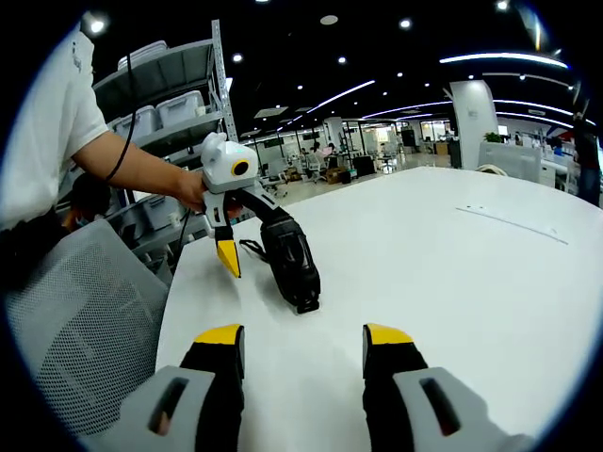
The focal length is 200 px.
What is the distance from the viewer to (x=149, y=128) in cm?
77.8

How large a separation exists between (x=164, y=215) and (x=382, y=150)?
17.539ft

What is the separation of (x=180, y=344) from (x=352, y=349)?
0.622 feet

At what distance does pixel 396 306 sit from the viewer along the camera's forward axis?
6.88 inches

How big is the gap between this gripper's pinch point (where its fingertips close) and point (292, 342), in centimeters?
5.8

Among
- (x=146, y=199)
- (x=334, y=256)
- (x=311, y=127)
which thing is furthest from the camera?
(x=311, y=127)

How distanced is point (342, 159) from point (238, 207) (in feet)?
15.630

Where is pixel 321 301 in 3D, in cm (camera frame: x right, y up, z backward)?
(1.9, -7.6, -21.0)

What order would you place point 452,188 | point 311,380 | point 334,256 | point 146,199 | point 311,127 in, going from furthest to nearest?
point 311,127, point 146,199, point 452,188, point 334,256, point 311,380

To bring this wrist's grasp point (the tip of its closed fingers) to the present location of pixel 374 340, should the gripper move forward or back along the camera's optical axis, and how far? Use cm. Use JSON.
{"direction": "back", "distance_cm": 4.1}

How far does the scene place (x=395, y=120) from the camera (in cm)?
481.0

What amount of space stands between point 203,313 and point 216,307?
0.064ft

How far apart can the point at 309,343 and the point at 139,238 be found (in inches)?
53.63

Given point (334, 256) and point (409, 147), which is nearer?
point (334, 256)

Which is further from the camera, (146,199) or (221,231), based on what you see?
(146,199)

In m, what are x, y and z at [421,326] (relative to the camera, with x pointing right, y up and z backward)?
(0.105, -0.083, -0.142)

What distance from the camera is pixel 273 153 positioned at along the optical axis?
5.241 meters

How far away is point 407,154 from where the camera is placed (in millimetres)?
4815

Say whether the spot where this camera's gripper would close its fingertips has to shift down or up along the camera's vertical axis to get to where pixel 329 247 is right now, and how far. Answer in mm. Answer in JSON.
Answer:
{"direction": "up", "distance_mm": 39}

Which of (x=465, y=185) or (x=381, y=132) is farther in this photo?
(x=381, y=132)

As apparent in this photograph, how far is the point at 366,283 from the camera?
21.9cm

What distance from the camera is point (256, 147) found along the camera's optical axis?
201.04 inches

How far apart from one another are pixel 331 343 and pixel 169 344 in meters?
0.190

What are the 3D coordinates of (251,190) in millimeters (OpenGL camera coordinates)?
(-85, 67, -304)

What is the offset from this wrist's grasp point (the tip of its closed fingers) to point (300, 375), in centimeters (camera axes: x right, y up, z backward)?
(-0.8, -5.2, -0.5)

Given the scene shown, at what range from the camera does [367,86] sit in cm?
396.2

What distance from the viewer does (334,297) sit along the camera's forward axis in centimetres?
21.3
